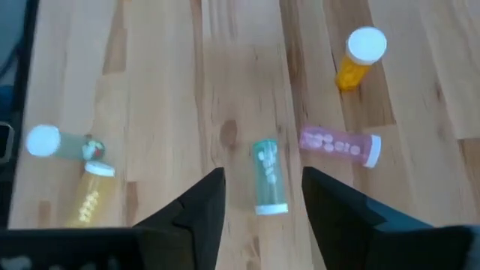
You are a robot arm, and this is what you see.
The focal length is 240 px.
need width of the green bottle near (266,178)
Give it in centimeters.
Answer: 2.5
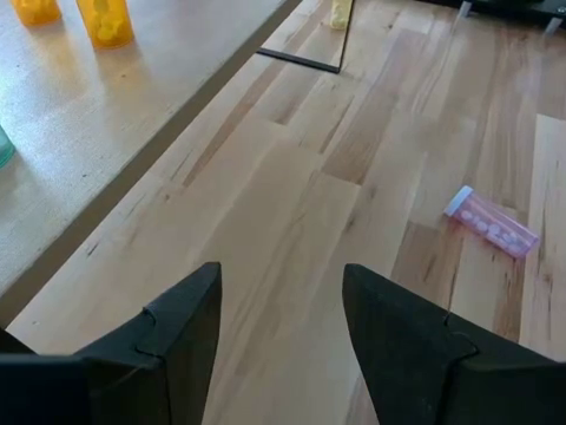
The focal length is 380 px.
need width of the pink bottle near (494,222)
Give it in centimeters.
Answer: 2.4
